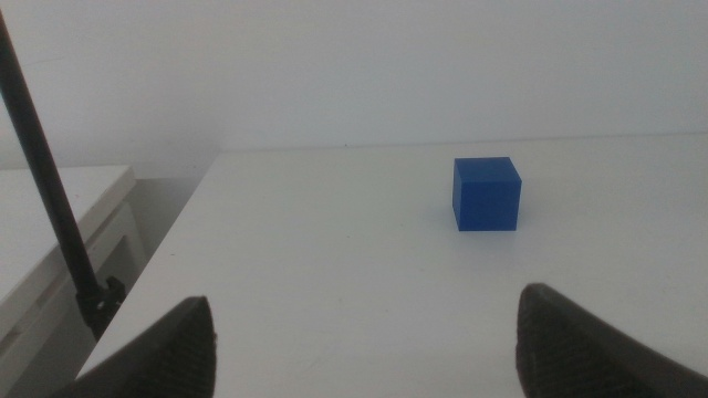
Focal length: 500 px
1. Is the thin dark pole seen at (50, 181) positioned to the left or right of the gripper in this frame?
Left.
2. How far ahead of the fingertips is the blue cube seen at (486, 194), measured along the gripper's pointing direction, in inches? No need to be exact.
Approximately 12 inches.
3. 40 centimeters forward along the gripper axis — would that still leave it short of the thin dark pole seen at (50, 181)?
No.
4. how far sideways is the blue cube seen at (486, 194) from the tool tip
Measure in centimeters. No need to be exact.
Right: 11 centimeters.
